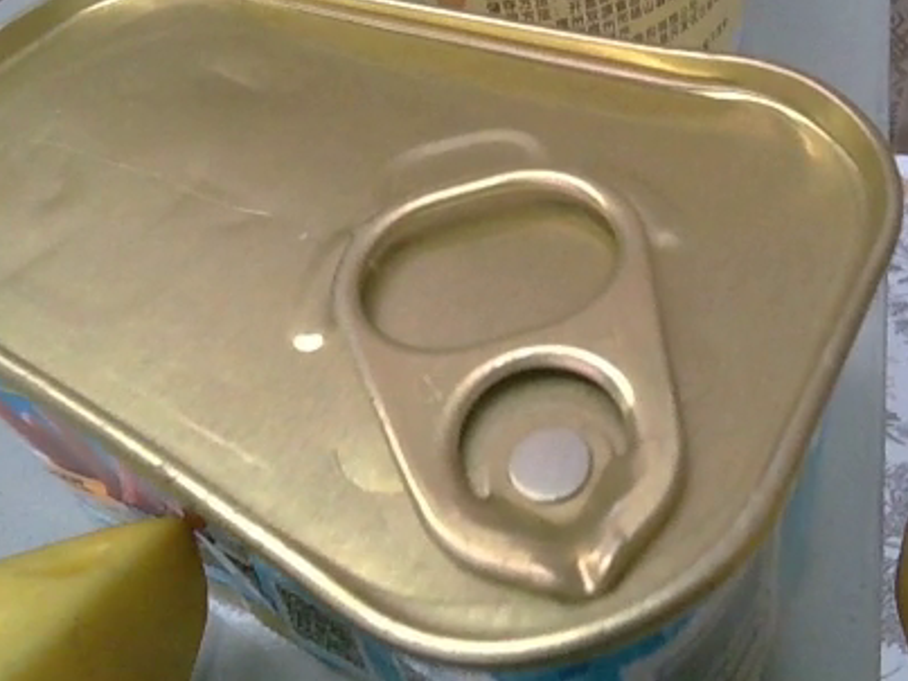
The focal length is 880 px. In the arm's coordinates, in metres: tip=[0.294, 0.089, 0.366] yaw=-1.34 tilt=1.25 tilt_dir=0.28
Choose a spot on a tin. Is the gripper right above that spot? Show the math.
Tin: at (354, 289)
Where the gripper would land: (551, 555)
Gap right in the image ≈ -0.009 m
Gap up in the image ≈ 0.001 m
Image right, in the arm's axes = (cos(yaw), sin(yaw)) = (cos(-1.34), sin(-1.34)) = (0.229, -0.973)
Image up, in the arm's axes = (-sin(yaw), cos(yaw)) = (0.973, 0.229)
Move = gap right · image right + gap up · image up = -0.009 · (0.229, -0.973) + 0.001 · (0.973, 0.229) = (-0.001, 0.009) m
Target = tip + move = (0.294, 0.089) + (-0.001, 0.009) = (0.293, 0.098) m
Length of the move = √((-0.001)² + 0.009²) = 0.009 m
Lined up (within 0.02 m)? 0.009 < 0.02, so yes
